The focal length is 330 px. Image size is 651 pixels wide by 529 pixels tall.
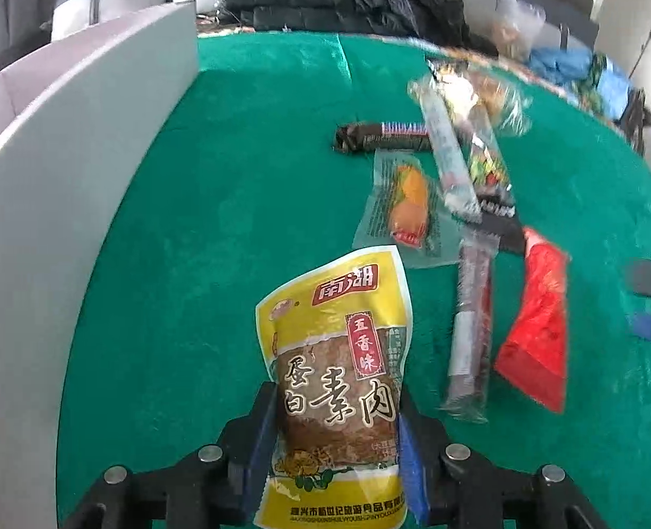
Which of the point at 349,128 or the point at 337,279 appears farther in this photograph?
the point at 349,128

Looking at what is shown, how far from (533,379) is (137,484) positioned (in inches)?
6.59

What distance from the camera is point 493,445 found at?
124 mm

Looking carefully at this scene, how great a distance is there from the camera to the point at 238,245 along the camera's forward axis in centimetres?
17.9

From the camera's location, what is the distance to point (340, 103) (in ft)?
0.955

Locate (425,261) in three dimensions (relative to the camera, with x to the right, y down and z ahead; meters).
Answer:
(0.058, -0.003, 0.183)

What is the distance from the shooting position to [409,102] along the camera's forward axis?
1.033 feet

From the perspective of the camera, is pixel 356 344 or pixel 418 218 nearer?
pixel 356 344

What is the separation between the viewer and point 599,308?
0.595ft

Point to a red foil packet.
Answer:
[538, 330]

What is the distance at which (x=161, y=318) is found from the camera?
5.88 inches

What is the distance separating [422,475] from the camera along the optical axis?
0.212 feet

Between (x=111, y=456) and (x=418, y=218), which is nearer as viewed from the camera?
(x=111, y=456)

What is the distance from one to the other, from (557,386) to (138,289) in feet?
0.742

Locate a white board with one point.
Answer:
(10, 208)

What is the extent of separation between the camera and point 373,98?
308mm

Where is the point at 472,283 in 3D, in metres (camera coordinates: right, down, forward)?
(0.083, 0.009, 0.170)

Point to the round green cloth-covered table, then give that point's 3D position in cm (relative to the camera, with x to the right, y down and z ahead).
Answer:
[222, 182], at (-6.9, -5.7, 20.9)

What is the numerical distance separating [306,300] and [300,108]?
0.224 m

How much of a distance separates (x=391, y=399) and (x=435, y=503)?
0.043 meters
